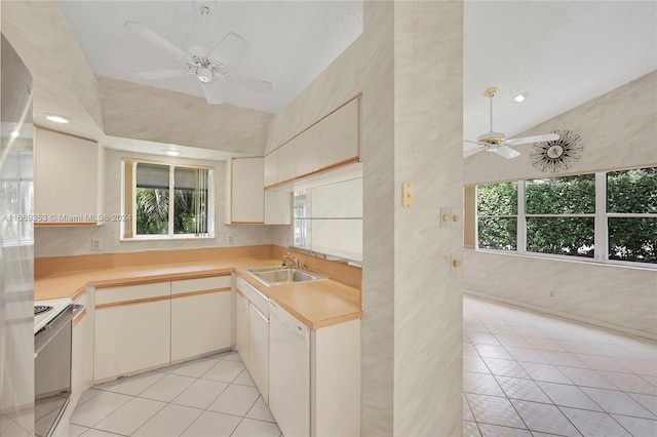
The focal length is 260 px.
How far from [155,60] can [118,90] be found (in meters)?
0.56

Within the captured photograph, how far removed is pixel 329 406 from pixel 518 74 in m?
3.70

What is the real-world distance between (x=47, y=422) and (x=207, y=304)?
146 cm

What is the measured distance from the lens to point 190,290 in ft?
8.27

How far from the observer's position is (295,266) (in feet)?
9.33

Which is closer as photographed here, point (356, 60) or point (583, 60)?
point (356, 60)

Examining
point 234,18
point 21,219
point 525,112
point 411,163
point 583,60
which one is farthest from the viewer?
point 525,112

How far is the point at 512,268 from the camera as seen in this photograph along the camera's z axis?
174 inches

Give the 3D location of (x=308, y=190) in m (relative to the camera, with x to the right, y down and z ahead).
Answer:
(-0.21, -0.30, 2.78)

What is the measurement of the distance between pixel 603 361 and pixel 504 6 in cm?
349

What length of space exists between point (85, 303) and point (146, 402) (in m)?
0.92

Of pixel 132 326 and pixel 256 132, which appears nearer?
pixel 132 326

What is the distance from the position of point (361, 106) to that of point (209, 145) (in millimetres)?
1943

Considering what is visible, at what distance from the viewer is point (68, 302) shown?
167 cm

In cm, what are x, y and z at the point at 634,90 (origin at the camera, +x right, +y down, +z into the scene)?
(385, -161, 330)

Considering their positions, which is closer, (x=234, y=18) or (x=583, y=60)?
(x=234, y=18)

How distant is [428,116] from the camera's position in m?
1.48

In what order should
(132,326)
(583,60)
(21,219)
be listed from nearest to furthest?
(21,219) < (132,326) < (583,60)

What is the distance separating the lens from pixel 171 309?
2.43 meters

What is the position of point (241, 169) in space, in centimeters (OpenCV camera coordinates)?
(-103, -58, 310)

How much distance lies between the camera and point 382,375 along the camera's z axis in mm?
1394

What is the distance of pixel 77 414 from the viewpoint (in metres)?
1.88

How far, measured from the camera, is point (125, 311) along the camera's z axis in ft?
7.38
